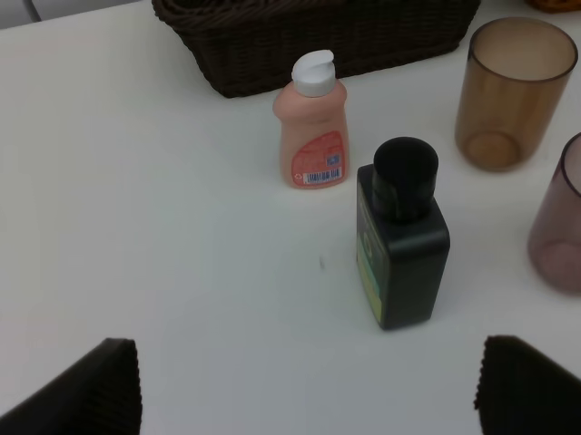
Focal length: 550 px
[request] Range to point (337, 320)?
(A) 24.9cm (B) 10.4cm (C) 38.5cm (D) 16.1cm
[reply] (C) 38.5cm
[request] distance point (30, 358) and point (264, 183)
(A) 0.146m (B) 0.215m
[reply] (B) 0.215m
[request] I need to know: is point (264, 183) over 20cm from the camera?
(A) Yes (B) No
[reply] (A) Yes
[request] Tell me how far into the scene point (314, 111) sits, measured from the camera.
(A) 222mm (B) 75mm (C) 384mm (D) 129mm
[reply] (C) 384mm
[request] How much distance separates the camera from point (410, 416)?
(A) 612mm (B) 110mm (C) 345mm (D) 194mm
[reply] (C) 345mm
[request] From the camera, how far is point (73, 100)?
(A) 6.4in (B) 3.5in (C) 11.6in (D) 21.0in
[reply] (D) 21.0in
